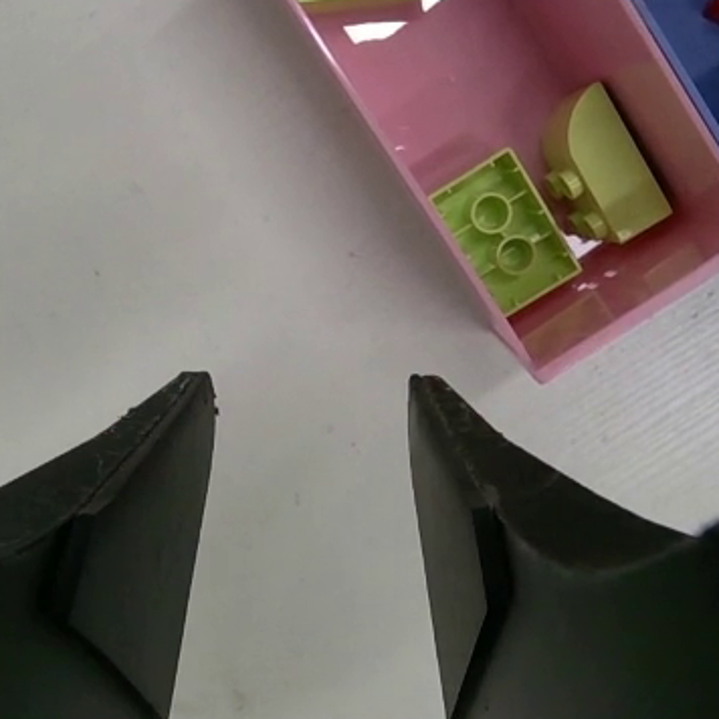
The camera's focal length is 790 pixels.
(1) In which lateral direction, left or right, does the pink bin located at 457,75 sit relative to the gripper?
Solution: Right.
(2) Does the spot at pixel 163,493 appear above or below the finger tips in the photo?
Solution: Below.
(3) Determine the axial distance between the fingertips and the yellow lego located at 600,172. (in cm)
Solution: About 10.2 centimeters.
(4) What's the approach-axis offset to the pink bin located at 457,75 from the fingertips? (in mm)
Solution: About 149 millimeters.
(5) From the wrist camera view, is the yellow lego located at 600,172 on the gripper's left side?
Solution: No.
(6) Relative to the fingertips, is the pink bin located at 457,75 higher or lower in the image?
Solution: Higher.
